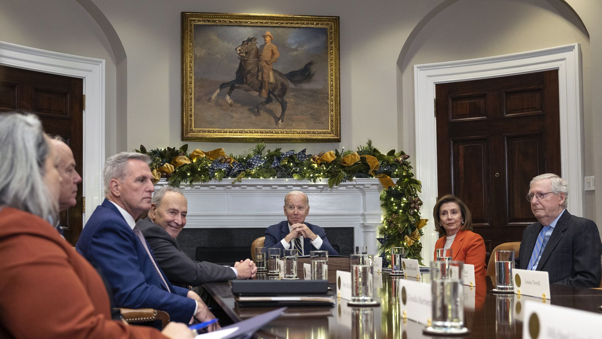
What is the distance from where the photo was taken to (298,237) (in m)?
4.02

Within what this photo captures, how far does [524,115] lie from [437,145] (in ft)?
2.92

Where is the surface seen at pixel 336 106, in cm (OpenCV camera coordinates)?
(37, -65, 578)

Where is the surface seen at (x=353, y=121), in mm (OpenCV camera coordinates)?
(547, -495, 5859)

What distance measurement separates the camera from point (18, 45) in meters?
5.08

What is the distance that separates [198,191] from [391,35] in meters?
2.56

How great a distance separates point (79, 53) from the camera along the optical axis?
18.3ft

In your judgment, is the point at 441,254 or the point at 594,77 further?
the point at 594,77

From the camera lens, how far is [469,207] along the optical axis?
223 inches

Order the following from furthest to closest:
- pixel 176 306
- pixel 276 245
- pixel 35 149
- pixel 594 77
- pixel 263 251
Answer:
1. pixel 594 77
2. pixel 276 245
3. pixel 263 251
4. pixel 176 306
5. pixel 35 149

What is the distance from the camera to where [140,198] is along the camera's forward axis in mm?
2297

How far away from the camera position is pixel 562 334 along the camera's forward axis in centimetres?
93

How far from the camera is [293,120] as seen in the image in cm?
575

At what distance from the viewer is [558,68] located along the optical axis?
529 centimetres

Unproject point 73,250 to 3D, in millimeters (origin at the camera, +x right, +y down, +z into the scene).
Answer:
(-501, 177, 1238)

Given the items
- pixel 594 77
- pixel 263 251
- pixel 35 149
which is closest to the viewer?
pixel 35 149

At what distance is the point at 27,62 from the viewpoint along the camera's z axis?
518 cm

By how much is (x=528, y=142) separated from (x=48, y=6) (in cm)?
481

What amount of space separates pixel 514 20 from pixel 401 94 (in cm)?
132

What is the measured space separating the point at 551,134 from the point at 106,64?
4406 millimetres

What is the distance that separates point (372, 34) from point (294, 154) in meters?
1.56

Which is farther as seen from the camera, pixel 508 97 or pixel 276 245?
pixel 508 97
